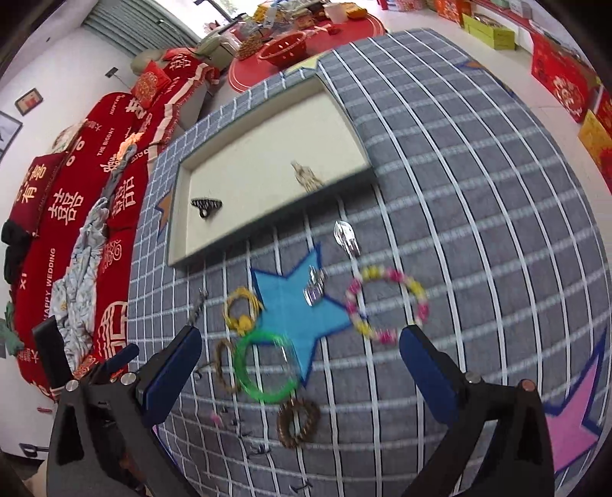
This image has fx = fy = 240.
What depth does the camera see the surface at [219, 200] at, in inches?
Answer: about 12.1 in
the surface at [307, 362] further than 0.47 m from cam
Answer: no
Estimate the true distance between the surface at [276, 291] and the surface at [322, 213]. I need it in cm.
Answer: about 9.2 cm
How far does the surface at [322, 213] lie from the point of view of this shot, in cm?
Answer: about 23.5 cm
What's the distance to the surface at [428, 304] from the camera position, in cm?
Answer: about 16.9 cm
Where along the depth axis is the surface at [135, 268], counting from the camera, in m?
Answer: about 0.416 m
